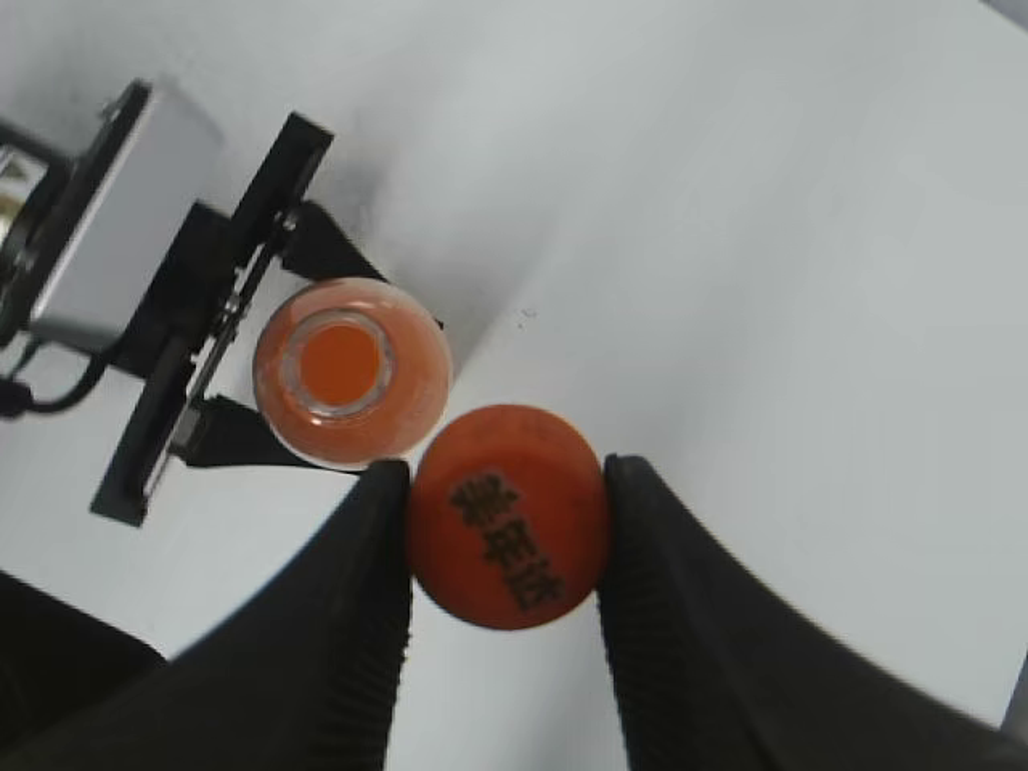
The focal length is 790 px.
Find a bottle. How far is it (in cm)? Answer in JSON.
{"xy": [350, 360], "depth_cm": 20.2}
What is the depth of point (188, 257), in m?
0.271
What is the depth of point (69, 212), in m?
0.213
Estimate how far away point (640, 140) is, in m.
0.462
